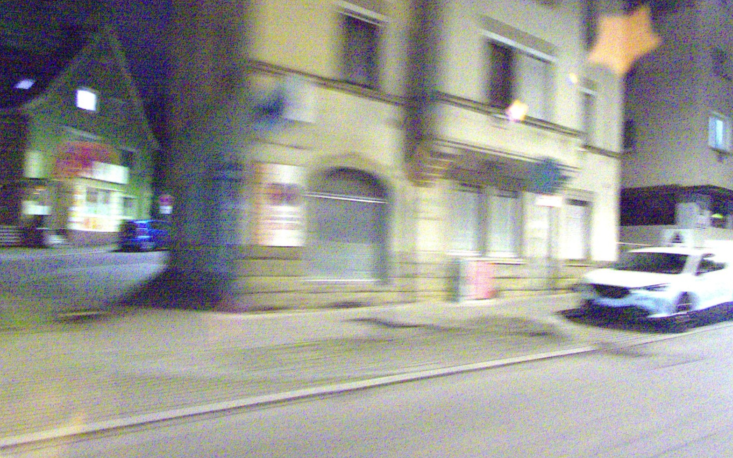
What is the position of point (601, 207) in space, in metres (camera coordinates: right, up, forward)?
(7.29, 0.66, 14.65)

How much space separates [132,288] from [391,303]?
585 centimetres

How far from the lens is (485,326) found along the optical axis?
7950 mm

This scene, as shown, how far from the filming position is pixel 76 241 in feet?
80.2

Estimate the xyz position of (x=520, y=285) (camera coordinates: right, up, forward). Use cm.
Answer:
(413, -147, 1253)

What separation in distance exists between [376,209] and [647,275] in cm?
614

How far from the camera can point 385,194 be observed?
34.0ft

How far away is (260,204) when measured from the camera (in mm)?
8513

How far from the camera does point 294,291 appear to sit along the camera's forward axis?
8.86 meters

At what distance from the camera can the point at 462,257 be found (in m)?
10.9

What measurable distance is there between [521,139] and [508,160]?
69 centimetres

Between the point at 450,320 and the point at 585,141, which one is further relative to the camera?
the point at 585,141

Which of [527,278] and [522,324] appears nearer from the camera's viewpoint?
[522,324]

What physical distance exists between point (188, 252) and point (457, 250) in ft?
23.0

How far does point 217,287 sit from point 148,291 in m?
1.56

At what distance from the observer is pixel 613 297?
8911mm

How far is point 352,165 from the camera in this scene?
31.7 feet

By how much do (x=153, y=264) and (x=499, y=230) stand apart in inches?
452

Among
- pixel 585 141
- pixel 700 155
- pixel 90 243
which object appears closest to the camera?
pixel 585 141

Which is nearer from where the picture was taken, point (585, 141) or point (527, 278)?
point (527, 278)

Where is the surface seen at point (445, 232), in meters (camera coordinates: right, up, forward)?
(1.87, -0.08, 11.09)

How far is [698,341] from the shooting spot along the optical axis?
24.7ft

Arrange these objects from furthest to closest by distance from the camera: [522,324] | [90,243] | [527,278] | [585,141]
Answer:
[90,243] → [585,141] → [527,278] → [522,324]
